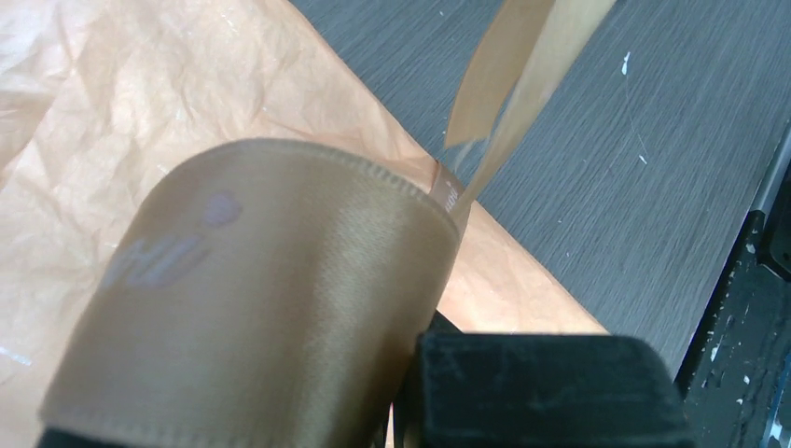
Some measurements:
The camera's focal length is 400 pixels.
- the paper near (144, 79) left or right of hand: Left
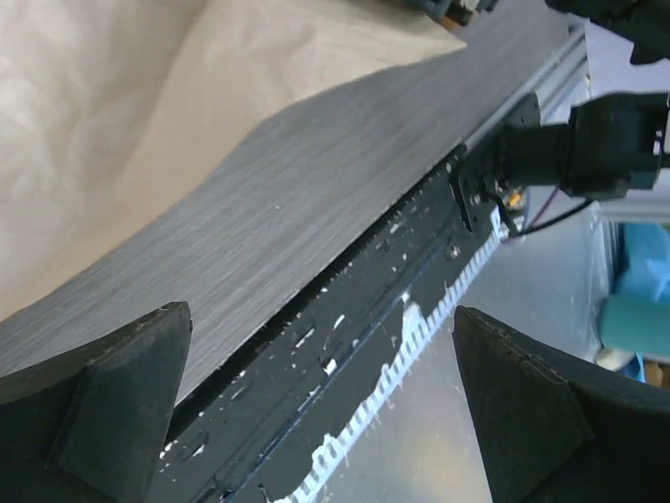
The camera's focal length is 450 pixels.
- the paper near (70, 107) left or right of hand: Left
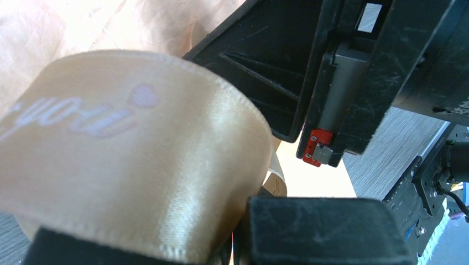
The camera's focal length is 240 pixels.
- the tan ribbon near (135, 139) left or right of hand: Left
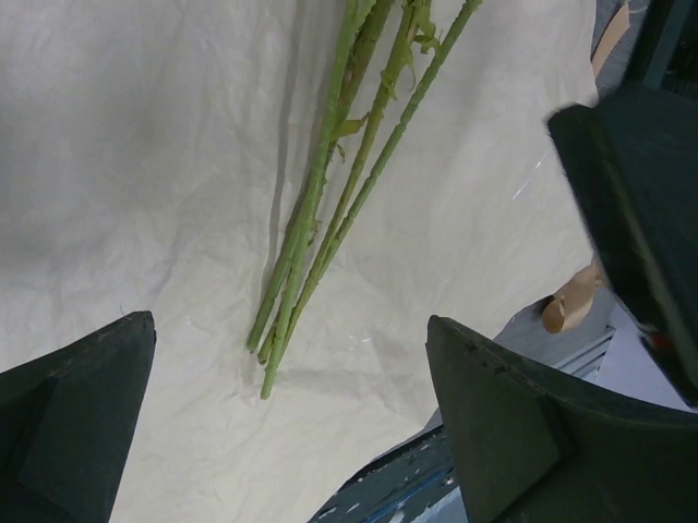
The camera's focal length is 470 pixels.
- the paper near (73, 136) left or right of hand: Left
